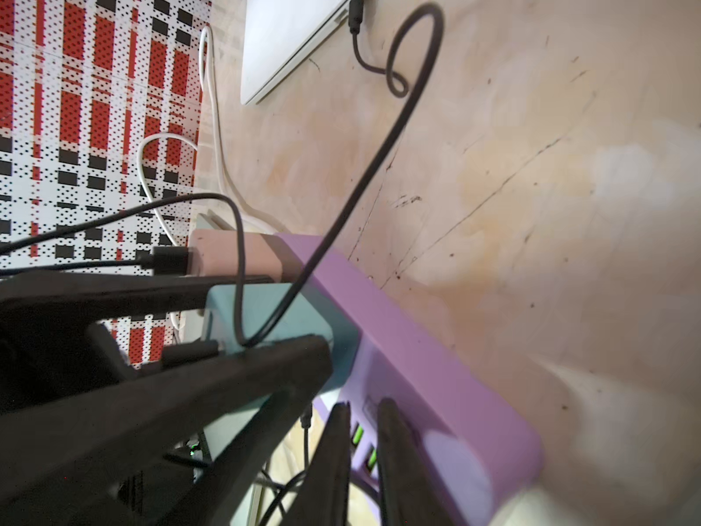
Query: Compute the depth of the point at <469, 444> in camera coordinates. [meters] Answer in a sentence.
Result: That's 0.078 m.
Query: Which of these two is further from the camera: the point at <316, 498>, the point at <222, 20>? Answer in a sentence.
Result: The point at <222, 20> is more distant.
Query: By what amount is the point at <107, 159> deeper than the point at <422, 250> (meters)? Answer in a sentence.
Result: The point at <107, 159> is 0.376 m farther back.
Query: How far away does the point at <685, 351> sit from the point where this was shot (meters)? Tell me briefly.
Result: About 0.069 m.
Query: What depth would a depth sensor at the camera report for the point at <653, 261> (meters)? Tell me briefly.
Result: 0.073 m from the camera.
